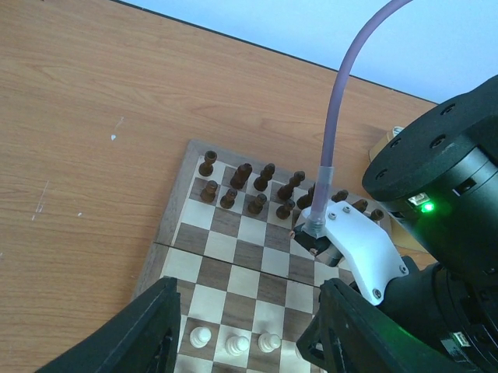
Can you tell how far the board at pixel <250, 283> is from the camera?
~30.4 centimeters
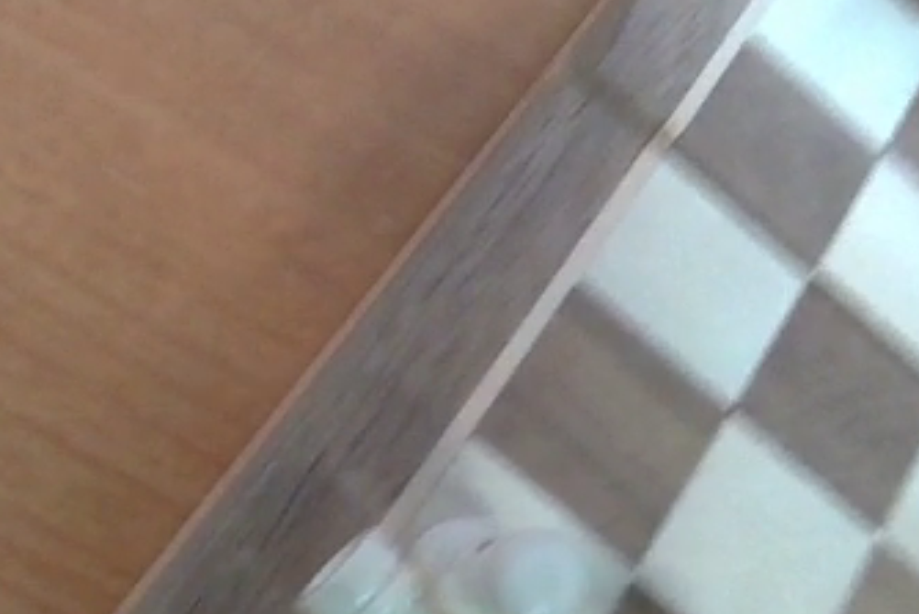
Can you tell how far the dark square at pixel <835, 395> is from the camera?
~16.8 centimeters
